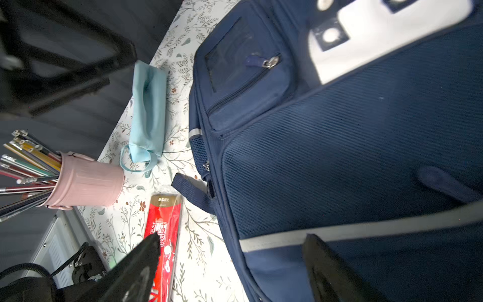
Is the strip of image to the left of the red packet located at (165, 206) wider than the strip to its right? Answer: no
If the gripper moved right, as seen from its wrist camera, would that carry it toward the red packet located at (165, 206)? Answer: no
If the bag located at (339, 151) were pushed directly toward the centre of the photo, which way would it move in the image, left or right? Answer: left
